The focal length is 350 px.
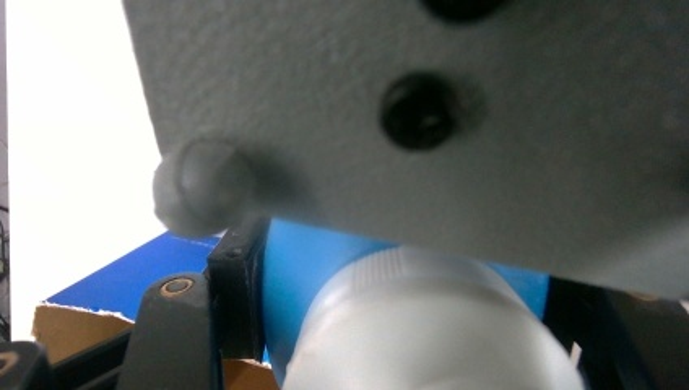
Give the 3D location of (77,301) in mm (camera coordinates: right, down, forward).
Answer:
(-180, 71, 235)

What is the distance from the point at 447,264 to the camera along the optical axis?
0.207 ft

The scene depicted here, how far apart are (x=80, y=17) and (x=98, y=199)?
18.2 cm

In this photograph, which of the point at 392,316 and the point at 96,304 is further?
the point at 96,304

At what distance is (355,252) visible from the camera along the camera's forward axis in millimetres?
70

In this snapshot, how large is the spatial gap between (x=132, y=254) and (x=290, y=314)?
293 mm

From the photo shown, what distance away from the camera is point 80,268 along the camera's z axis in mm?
409

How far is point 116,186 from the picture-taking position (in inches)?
14.83

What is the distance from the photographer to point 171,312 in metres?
0.07

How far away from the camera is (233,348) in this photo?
0.08 m

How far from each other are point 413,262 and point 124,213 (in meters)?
0.41

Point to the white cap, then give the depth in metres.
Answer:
(423, 325), 0.052 metres

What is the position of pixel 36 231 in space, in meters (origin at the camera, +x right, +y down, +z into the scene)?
(-0.356, 0.042, 0.404)

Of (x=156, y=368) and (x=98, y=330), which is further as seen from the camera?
(x=98, y=330)

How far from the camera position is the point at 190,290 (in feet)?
0.23

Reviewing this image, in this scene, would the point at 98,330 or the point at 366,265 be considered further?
the point at 98,330

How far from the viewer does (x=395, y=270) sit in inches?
2.46
